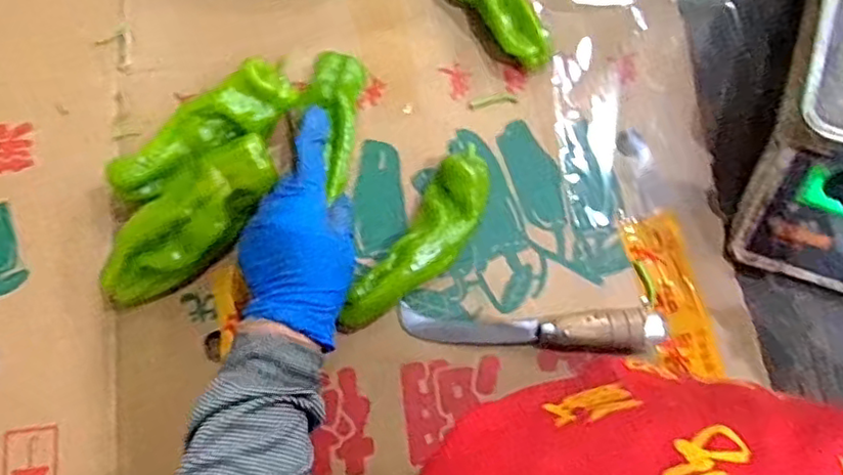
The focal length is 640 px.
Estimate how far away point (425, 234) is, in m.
0.49
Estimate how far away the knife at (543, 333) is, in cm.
50.1
